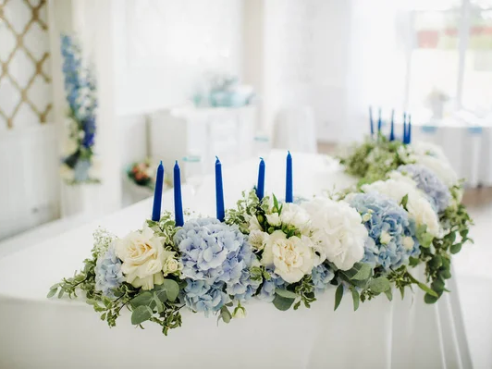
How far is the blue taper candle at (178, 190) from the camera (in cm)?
125.3
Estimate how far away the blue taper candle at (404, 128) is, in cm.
237.7
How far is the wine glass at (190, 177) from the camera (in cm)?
200.2
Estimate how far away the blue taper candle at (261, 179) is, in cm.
135.4
